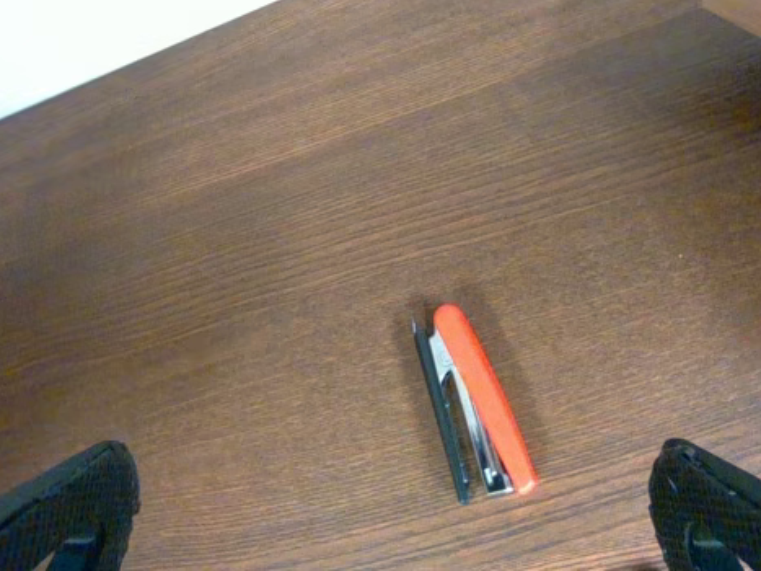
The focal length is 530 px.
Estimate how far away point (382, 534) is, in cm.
28.7
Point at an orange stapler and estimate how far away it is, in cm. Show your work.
Pixel: (453, 359)
Edge pixels: (447, 304), (499, 493)
Size in pixels = √((499 − 447)² + (493 − 304)²) = 196 px
Physical size ≈ 9.9 cm
Distance from the camera = focal length × physical size ÷ size in pixels = 530 × 9.9 ÷ 196 = 26.8 cm
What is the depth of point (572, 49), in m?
0.342
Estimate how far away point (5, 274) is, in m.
0.416
